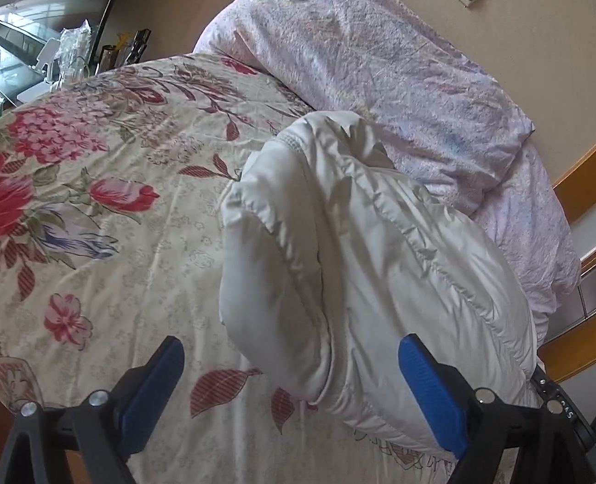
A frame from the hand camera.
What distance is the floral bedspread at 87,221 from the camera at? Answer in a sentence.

Looking through the camera, the floral bedspread at 87,221 is about 0.135 m away.

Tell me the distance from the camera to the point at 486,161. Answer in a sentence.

From the lens, the point at 486,161 is about 0.463 m away.

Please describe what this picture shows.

A white puffy quilted item lies on a bed with a floral cover, beside a pale patterned bundle of bedding, with two blue-padded gripper fingers in the foreground.

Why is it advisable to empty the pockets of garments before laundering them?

To avoid damaging items or clothes.

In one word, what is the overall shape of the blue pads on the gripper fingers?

Rectangular

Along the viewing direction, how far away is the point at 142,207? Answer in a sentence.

The point at 142,207 lies at roughly 0.165 m from the camera.

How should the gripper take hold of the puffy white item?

Gently pinch a raised fold.

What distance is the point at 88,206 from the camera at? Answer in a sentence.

Relative to the camera, the point at 88,206 sits at a depth of 0.140 m.

